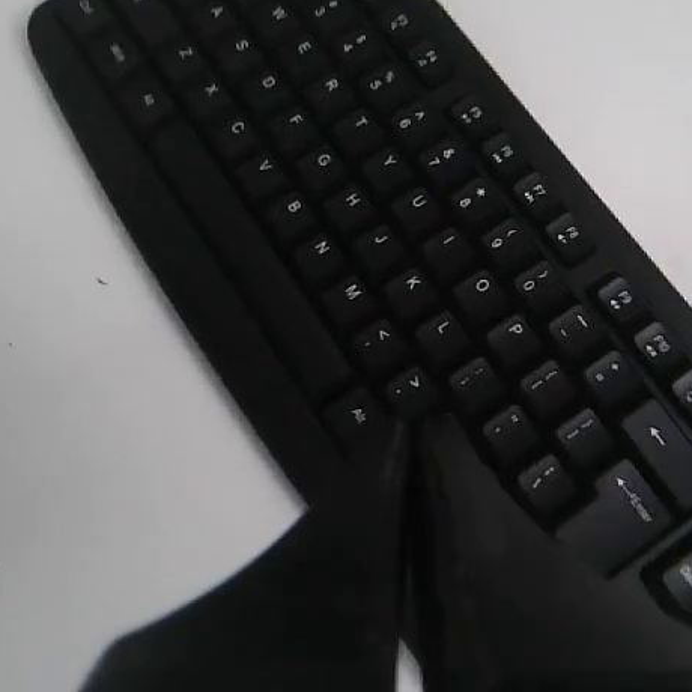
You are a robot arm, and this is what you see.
Question: What lateral offset separates the keyboard at (375, 226) from the gripper's fingertips? (Unit: metres) Number only. Use signs: + is right.
Answer: -0.009

Question: Say the depth of the keyboard at (375, 226). (Unit: metres) Number only.
Answer: 0.263

Question: Vertically, in the gripper's view, how far is the keyboard at (375, 226) from the jaws' center line? (Unit: metres) Number only. Positive means down.
Answer: -0.006

